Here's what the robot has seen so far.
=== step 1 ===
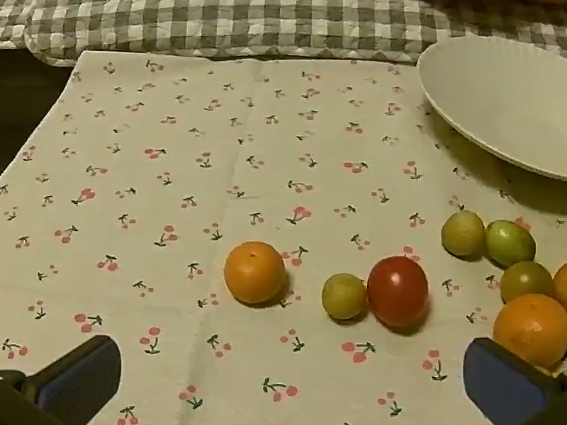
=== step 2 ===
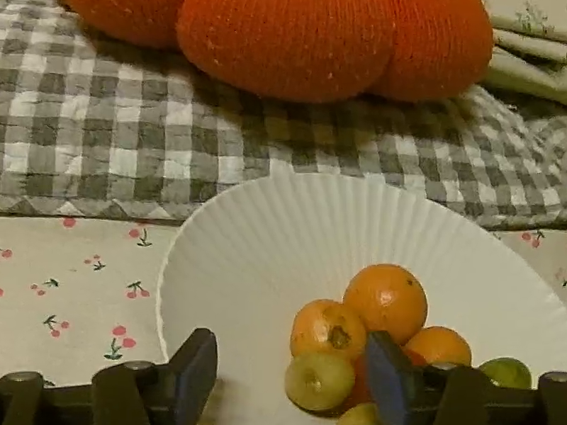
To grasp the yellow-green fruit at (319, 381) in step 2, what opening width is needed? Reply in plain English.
Close to 2.6 cm.

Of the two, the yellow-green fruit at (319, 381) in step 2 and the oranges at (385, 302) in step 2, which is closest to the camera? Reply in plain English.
The yellow-green fruit.

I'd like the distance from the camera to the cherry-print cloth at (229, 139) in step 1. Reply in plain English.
Close to 40.5 cm.

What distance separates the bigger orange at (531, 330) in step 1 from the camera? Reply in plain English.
Depth: 24.2 cm.

